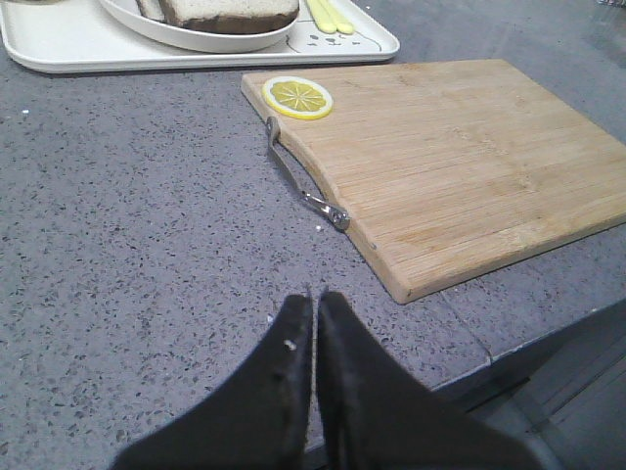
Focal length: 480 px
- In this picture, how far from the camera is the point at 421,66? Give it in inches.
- Roughly 19.6 in.
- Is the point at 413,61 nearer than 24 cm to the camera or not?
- nope
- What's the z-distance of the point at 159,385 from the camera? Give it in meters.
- It's roughly 0.217 m from the lens.
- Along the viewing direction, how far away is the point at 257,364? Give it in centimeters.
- Close to 8.4 cm.
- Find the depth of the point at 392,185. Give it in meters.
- Somewhere near 0.334 m.
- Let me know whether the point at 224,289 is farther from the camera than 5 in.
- yep
